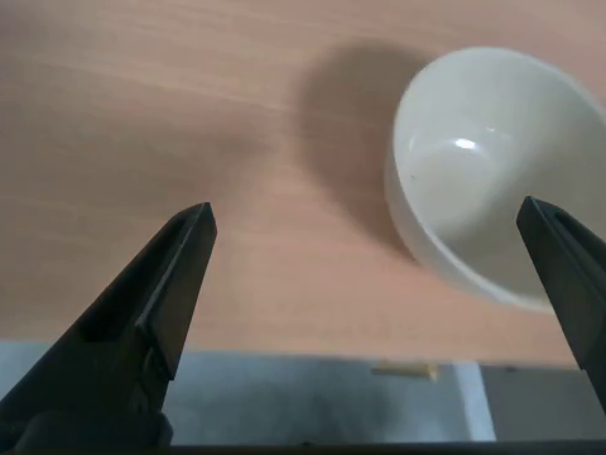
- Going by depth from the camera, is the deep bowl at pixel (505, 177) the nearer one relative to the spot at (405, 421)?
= yes
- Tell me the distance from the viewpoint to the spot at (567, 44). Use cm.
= 29.8
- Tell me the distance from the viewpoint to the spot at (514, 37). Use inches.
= 11.3
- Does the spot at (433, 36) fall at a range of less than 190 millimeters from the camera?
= no
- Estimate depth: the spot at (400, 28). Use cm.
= 26.2
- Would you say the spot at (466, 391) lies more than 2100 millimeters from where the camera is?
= no
